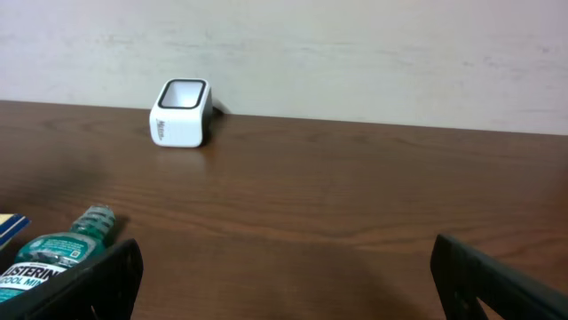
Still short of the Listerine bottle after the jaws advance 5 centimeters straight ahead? yes
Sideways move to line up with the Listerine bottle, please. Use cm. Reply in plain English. Estimate: 19.2 centimeters left.
